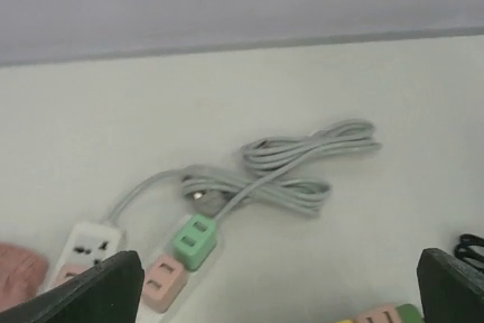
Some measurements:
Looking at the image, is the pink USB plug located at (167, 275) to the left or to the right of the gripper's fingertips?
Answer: Left
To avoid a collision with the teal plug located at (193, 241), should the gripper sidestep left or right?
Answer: Right
